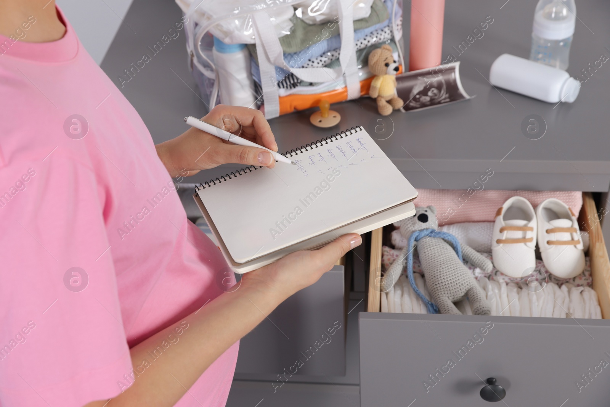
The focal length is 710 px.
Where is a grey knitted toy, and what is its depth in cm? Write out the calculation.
Location: (441, 266)
Endpoints: (399, 221), (486, 314)
Apparent span = sqrt((486 - 399)**2 + (314 - 221)**2) = 127 px
Physical span ~ 16.8 cm
Depth = focal length * physical span / apparent span = 710 * 16.8 / 127 = 93.9 cm
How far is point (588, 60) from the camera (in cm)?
103.6
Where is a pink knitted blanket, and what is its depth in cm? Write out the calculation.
Location: (485, 202)
Endpoints: (415, 205), (581, 197)
Apparent span = sqrt((581 - 415)**2 + (205 - 197)**2) = 166 px
Physical span ~ 24.2 cm
Depth = focal length * physical span / apparent span = 710 * 24.2 / 166 = 103.5 cm
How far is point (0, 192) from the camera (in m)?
0.522
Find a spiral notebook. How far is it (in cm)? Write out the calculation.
Location: (305, 200)
Endpoints: (210, 226), (402, 174)
Apparent span = sqrt((402 - 210)**2 + (226 - 174)**2) = 199 px
Physical span ~ 21.5 cm
Depth = focal length * physical span / apparent span = 710 * 21.5 / 199 = 76.7 cm
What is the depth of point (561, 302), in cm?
91.4
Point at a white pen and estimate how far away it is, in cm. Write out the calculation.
Location: (231, 138)
Endpoints: (184, 118), (295, 163)
Apparent span = sqrt((295 - 184)**2 + (163 - 118)**2) = 120 px
Physical span ~ 13.0 cm
Depth = focal length * physical span / apparent span = 710 * 13.0 / 120 = 76.9 cm
